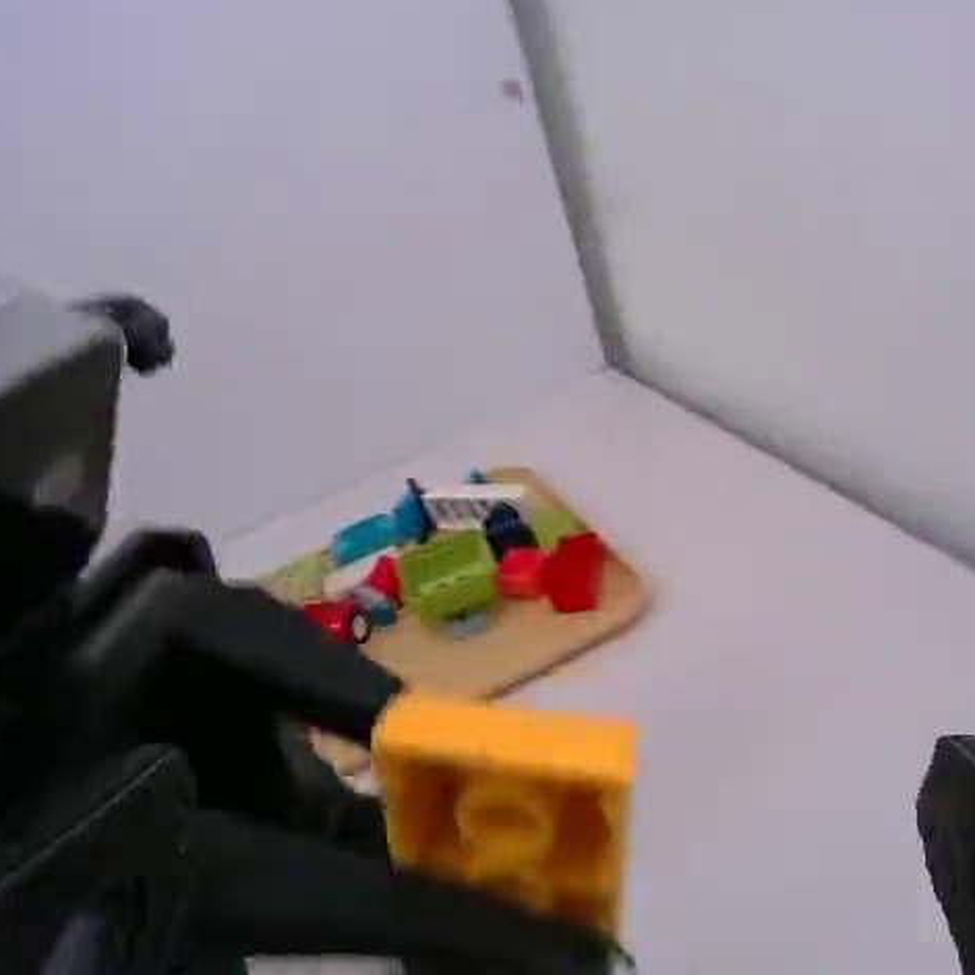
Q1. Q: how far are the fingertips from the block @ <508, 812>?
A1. 1.5 cm, roughly.

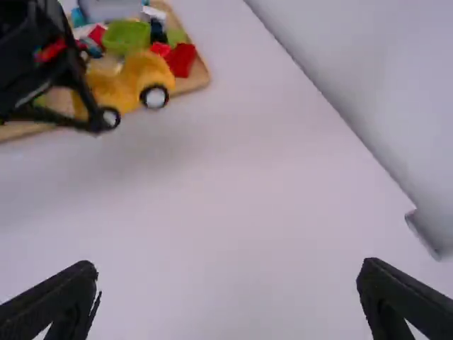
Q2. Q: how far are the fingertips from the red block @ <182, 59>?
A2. 43.9 cm, roughly.

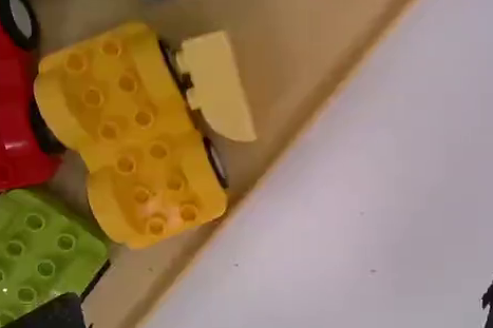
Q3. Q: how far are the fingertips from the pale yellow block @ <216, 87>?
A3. 11.0 cm, roughly.

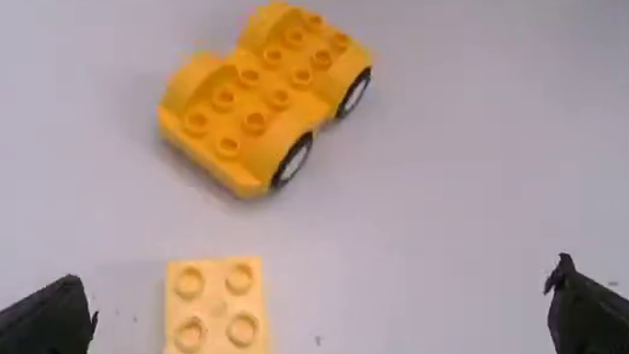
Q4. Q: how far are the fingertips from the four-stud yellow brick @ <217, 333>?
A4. 6.6 cm, roughly.

